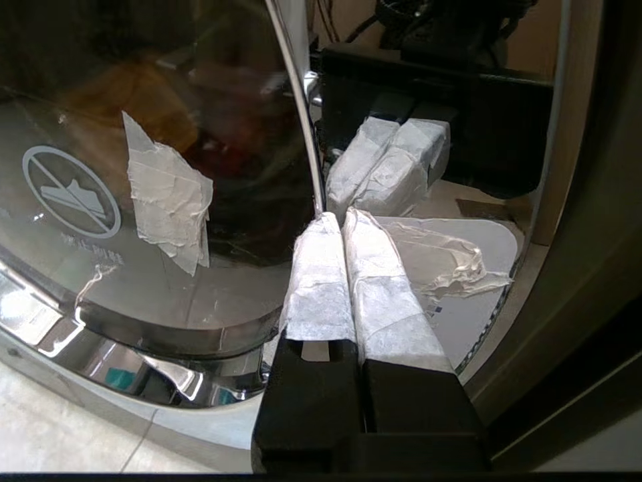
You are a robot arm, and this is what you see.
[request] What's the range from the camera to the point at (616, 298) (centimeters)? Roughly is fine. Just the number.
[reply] 21
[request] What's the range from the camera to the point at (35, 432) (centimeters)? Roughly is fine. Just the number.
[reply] 63
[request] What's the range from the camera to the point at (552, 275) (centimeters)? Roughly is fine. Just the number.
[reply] 19
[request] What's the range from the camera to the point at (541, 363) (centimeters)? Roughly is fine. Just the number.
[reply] 25
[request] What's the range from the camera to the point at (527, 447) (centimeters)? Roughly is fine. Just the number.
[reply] 32
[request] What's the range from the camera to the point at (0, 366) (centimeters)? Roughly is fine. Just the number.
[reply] 69
